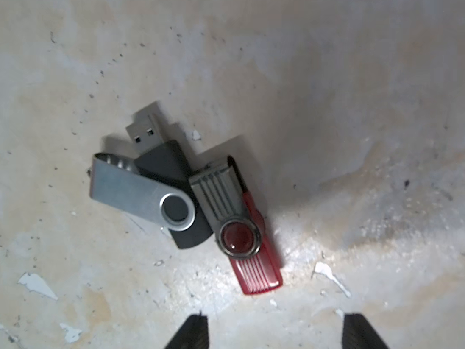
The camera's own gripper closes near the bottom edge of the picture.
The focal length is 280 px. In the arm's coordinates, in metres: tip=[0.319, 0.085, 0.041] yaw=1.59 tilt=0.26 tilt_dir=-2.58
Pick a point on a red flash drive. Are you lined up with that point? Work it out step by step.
Red flash drive: at (257, 268)
Spot straight below the gripper: (271, 283)
Gap right in the picture ≈ -0.006 m
Gap up in the picture ≈ 0.006 m
Picture right, in the arm's axes = (cos(yaw), sin(yaw)) = (cos(1.59), sin(1.59)) = (-0.019, 1.000)
Picture up, in the arm's axes = (-sin(yaw), cos(yaw)) = (-1.000, -0.019)
Move = gap right × picture right + gap up × picture up = -0.006 × (-0.019, 1.000) + 0.006 × (-1.000, -0.019) = (-0.006, -0.006) m
New position = tip + move = (0.319, 0.085) + (-0.006, -0.006) = (0.313, 0.079) m
Length of the move = √((-0.006)² + (-0.006)²) = 0.008 m
Lined up (within 0.02 m)? 0.008 < 0.02, so yes
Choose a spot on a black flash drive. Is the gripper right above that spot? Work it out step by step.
Black flash drive: at (164, 165)
Spot straight below the gripper: (271, 283)
Gap right in the picture ≈ -0.043 m
Gap up in the picture ≈ 0.046 m
Picture right, in the arm's axes = (cos(yaw), sin(yaw)) = (cos(1.59), sin(1.59)) = (-0.019, 1.000)
Picture up, in the arm's axes = (-sin(yaw), cos(yaw)) = (-1.000, -0.019)
Move = gap right × picture right + gap up × picture up = -0.043 × (-0.019, 1.000) + 0.046 × (-1.000, -0.019) = (-0.045, -0.044) m
New position = tip + move = (0.319, 0.085) + (-0.045, -0.044) = (0.274, 0.041) m
Length of the move = √((-0.045)² + (-0.044)²) = 0.063 m
Lined up (within 0.02 m)? 0.063 ≥ 0.02, so no
